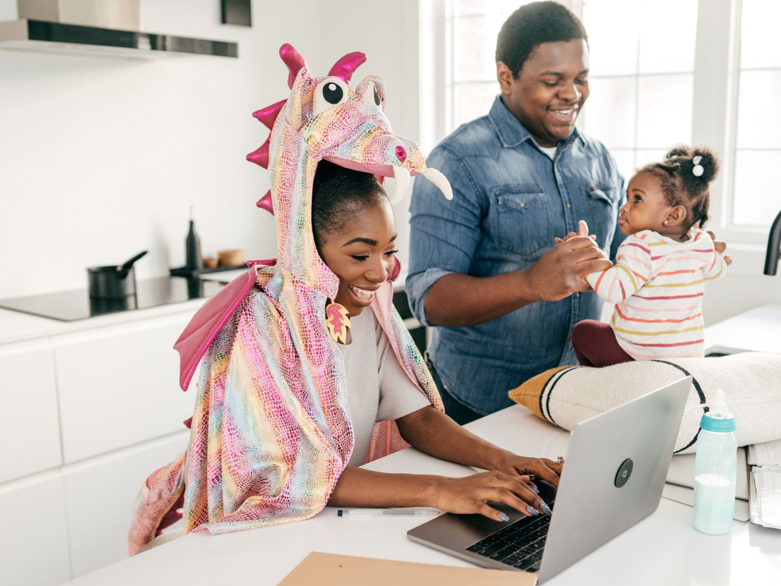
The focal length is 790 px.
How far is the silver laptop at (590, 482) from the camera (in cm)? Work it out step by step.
Edge pixels: (424, 545), (691, 378)
Real span ≈ 39.4 cm
Span in the image = √((691 − 424)² + (545 − 378)²) = 315 px
Depth = focal length × real span ÷ span in the image = 790 × 39.4 ÷ 315 = 98.8 cm
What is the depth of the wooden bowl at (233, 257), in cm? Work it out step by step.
Edge pixels: (217, 258), (244, 257)
Real span ≈ 10.8 cm
Span in the image = √((244 − 217)² + (258 − 257)²) = 27 px
Depth = focal length × real span ÷ span in the image = 790 × 10.8 ÷ 27 = 316.0 cm
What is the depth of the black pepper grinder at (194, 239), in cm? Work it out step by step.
Edge pixels: (190, 209), (190, 270)
Real span ≈ 24.0 cm
Span in the image = 270 − 209 = 61 px
Depth = focal length × real span ÷ span in the image = 790 × 24.0 ÷ 61 = 310.8 cm
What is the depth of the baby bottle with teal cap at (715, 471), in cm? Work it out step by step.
Edge pixels: (717, 389), (717, 535)
Real span ≈ 18.9 cm
Span in the image = 535 − 389 = 146 px
Depth = focal length × real span ÷ span in the image = 790 × 18.9 ÷ 146 = 102.3 cm
